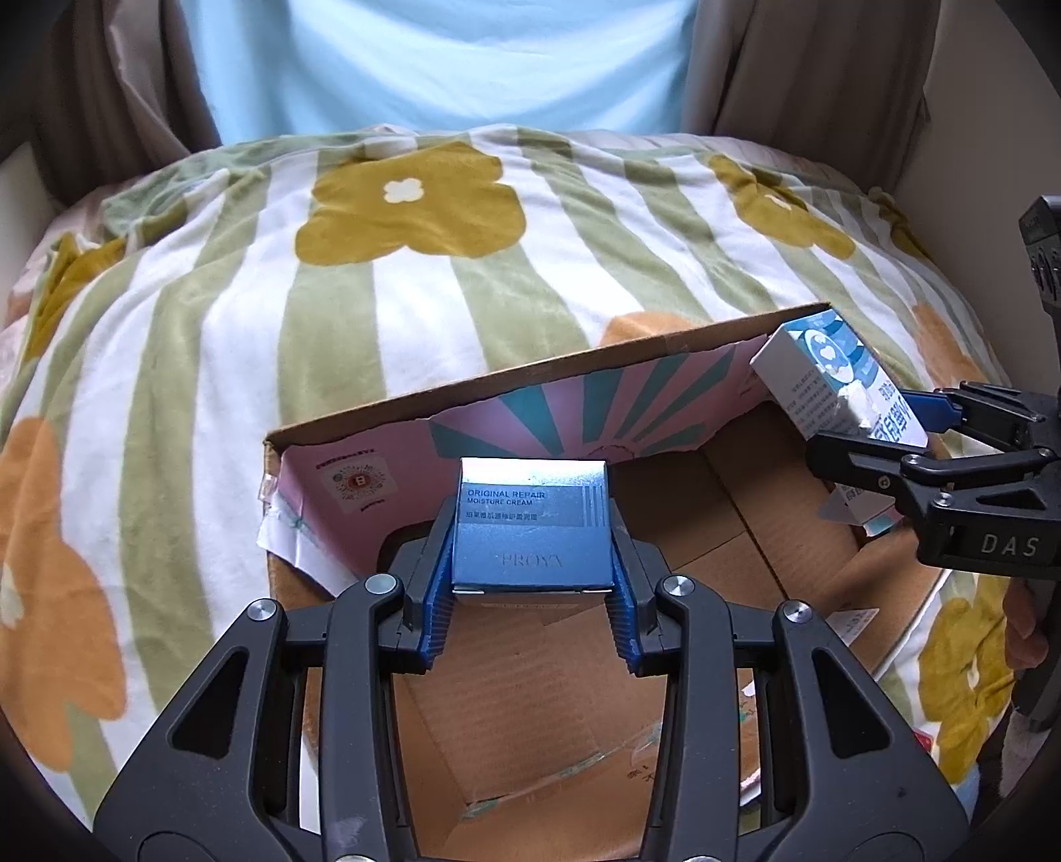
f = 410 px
> In this wrist-camera shot, is the light blue cloth @ (x=315, y=88) to the right or the left of the cardboard box @ (x=528, y=731)?
A) right B) left
B
> Someone wants to drag the dark blue cream box @ (x=532, y=522) to the light blue cloth @ (x=315, y=88). Do they drag it right or left in the picture?
A) left B) right
A
> As seen in the frame, should the light blue cloth @ (x=315, y=88) be carried up or down to reach the cardboard box @ (x=528, y=731)?
A) down B) up
A
> Tell me whether the light blue cloth @ (x=315, y=88) has to head closer to the camera or farther from the camera to reach the dark blue cream box @ (x=532, y=522).
A) closer B) farther
A
> vertically in the picture, does the dark blue cream box @ (x=532, y=522) go down or up to reach the light blue cloth @ (x=315, y=88)?
A) up B) down
A
> For grasp planning: is the width of the dark blue cream box @ (x=532, y=522) more than 6.6 centimetres?
A) No B) Yes
A
> With respect to the camera, is the light blue cloth @ (x=315, y=88) moved farther or closer when it's brought to the cardboard box @ (x=528, y=731)?
A) closer B) farther
A
